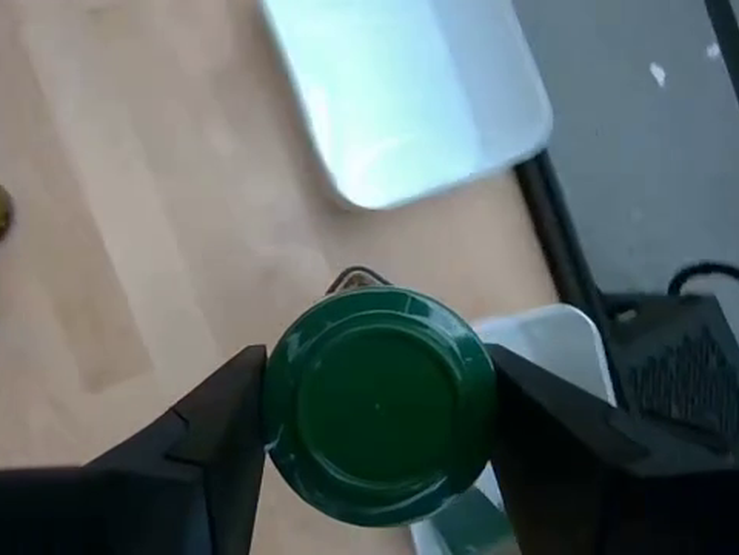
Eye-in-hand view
[INFO] the lid at (377, 378) grip opening: 0.04m
[INFO] distance camera to the lid at (377, 378): 0.09m
